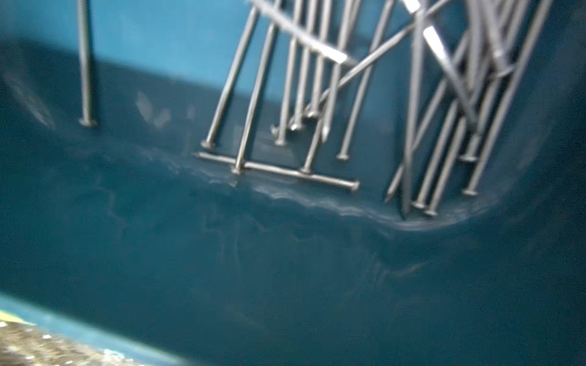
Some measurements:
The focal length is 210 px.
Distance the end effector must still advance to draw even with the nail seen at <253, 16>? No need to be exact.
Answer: 3 centimeters
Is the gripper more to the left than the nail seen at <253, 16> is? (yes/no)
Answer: no
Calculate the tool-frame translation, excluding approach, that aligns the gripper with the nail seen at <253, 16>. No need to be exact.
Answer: left: 1 centimeter / up: 11 centimeters
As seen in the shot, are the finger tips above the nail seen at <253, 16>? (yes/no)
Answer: no
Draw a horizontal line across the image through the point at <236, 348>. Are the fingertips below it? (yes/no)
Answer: no
